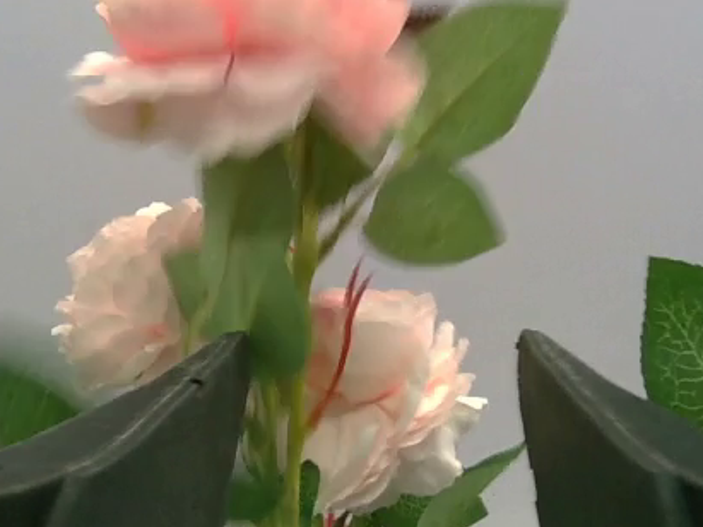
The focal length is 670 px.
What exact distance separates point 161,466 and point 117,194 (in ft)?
1.600

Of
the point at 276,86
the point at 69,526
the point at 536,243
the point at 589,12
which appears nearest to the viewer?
the point at 69,526

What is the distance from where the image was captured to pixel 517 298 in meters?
0.531

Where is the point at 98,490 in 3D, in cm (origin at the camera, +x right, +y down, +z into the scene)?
(-2.8, 2.5, 7.6)

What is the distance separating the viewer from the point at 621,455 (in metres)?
0.082

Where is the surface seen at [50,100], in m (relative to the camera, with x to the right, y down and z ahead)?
(-0.236, -0.128, 0.537)

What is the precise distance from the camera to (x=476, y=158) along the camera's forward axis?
1.674 feet

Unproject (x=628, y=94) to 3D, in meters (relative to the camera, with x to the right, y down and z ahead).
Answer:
(0.205, -0.125, 0.485)

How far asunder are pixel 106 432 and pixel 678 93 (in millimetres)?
498

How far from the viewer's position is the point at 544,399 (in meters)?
0.123

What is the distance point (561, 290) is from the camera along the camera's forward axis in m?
0.526

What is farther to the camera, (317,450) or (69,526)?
(317,450)

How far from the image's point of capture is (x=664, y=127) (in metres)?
0.487

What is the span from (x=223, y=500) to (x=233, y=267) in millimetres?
57

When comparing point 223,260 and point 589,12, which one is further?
point 589,12

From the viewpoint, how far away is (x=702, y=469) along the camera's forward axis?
7.2 centimetres

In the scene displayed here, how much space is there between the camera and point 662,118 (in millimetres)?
485

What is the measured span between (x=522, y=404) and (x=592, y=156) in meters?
0.400

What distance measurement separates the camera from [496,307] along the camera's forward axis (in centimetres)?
53.5

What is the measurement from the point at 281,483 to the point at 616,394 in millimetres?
98

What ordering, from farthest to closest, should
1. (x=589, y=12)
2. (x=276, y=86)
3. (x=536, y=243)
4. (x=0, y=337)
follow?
(x=0, y=337) > (x=536, y=243) > (x=589, y=12) > (x=276, y=86)

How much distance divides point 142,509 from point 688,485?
6.6cm

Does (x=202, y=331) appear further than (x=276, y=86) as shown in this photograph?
Yes
